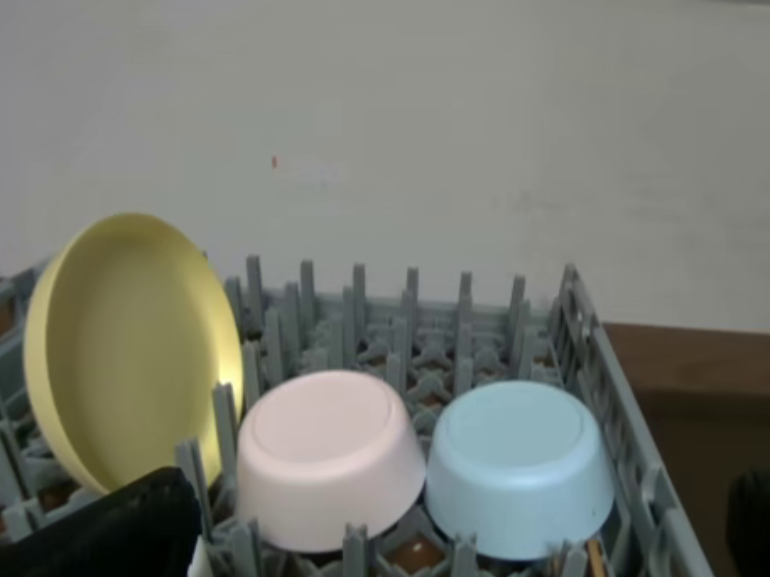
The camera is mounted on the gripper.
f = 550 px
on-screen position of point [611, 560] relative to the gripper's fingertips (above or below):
below
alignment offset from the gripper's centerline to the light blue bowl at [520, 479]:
right by 3.5 cm, then down by 13.7 cm
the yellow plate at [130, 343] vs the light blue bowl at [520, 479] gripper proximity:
the light blue bowl
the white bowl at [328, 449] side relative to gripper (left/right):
left
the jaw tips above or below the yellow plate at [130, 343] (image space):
below
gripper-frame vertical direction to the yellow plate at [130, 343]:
down
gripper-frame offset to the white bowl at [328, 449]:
left by 6.9 cm, then down by 13.1 cm, then forward by 16.3 cm
